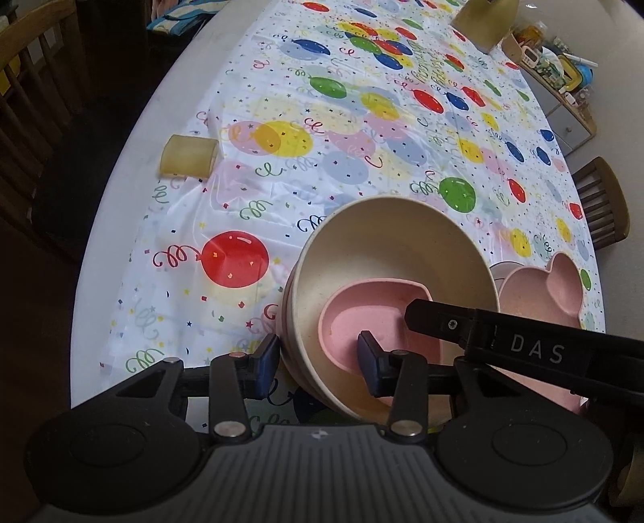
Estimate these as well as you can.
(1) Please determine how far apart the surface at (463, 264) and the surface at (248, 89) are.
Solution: That's roughly 0.265 metres.
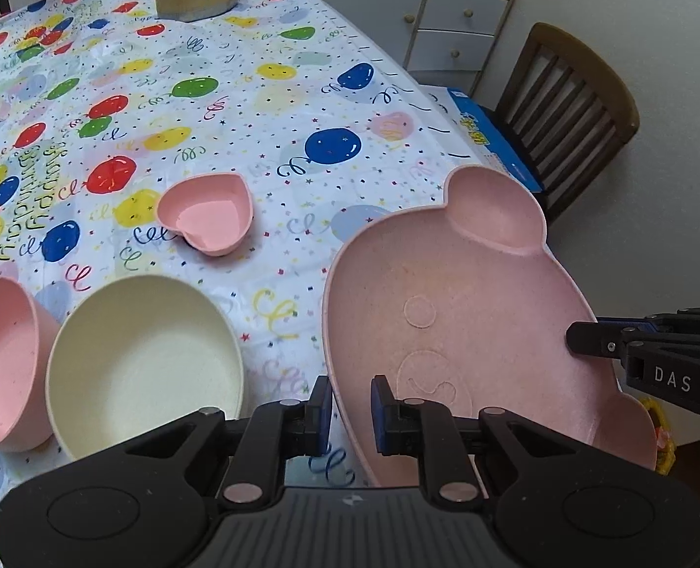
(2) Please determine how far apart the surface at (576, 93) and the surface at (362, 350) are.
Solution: That's roughly 0.912 metres.
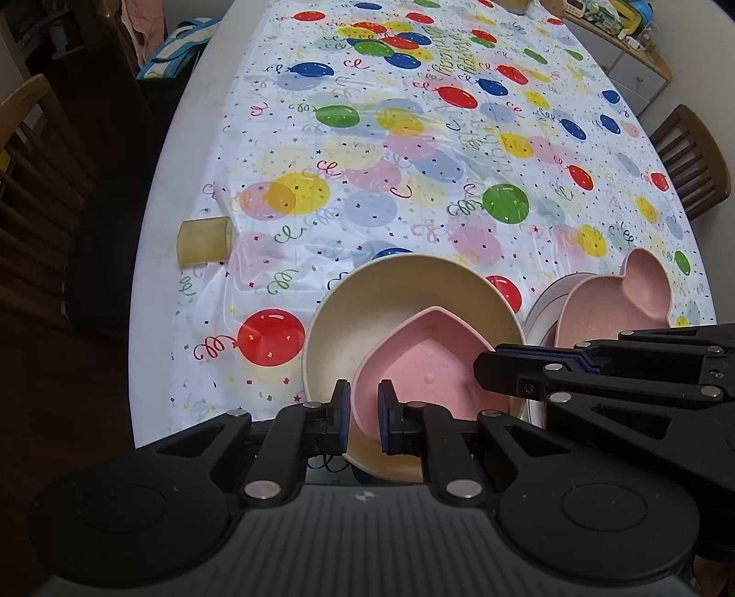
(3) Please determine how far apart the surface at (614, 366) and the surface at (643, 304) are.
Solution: That's roughly 0.213 metres.
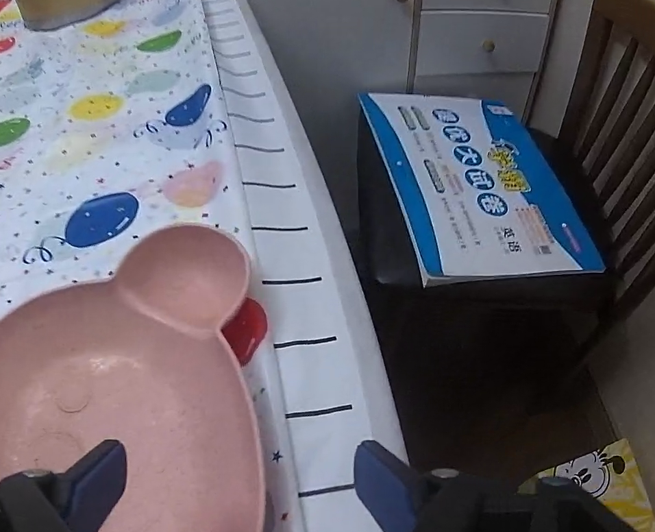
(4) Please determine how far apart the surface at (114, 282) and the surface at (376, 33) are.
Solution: That's roughly 0.727 metres.
